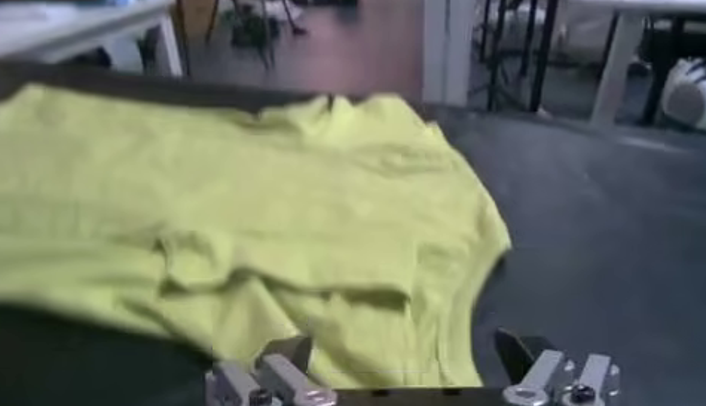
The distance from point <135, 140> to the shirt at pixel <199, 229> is 194 millimeters.
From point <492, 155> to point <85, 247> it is 359 millimeters.
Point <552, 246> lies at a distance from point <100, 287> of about 318 millimeters.
